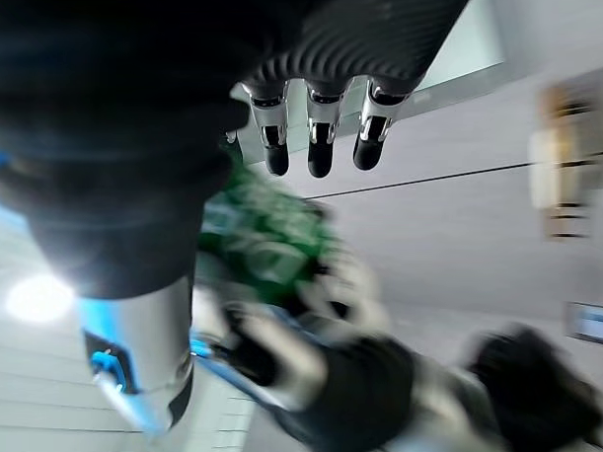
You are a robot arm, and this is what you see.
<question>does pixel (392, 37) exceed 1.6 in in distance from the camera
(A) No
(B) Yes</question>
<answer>(B)</answer>
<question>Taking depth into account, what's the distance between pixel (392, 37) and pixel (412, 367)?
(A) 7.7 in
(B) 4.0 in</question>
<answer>(A)</answer>
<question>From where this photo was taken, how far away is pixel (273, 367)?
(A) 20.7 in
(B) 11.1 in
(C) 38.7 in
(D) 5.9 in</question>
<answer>(D)</answer>
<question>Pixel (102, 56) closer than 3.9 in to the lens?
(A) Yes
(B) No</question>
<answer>(A)</answer>
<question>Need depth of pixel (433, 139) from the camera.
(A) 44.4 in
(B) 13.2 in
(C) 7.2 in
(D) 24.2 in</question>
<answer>(D)</answer>
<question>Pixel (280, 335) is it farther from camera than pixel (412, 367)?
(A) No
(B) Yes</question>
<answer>(A)</answer>
